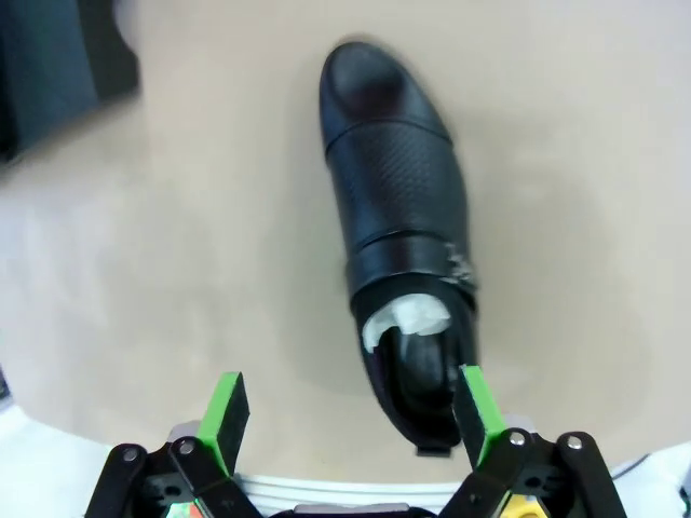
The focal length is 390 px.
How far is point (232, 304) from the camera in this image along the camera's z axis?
335mm

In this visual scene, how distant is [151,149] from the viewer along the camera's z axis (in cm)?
31.4

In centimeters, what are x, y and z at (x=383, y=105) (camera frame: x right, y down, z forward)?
(2.4, -10.2, 23.1)

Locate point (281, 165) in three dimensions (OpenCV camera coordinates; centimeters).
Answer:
(-5.0, -7.9, 29.4)

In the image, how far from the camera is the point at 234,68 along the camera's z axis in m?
0.280

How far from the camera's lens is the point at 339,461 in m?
0.356

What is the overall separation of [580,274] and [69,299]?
52.8cm

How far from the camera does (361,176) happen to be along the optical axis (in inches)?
8.97

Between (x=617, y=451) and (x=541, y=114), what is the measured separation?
32.4 cm

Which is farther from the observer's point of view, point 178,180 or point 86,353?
point 86,353

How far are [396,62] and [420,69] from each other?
2.4cm

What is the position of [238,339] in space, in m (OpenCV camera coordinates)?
(-0.098, 0.065, 0.343)

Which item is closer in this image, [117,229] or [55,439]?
[117,229]

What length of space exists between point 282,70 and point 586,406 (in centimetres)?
38.2

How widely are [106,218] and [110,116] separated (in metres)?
0.104

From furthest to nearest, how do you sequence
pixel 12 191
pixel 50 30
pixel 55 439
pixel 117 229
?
1. pixel 55 439
2. pixel 12 191
3. pixel 117 229
4. pixel 50 30

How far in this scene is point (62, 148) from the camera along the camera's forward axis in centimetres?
33.8

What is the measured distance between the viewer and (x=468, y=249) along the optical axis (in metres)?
0.231

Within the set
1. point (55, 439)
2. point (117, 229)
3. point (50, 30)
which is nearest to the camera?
point (50, 30)

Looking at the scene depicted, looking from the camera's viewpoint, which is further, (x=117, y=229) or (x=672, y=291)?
(x=117, y=229)

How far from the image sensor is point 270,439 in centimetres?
36.7

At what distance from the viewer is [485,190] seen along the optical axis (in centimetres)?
26.6
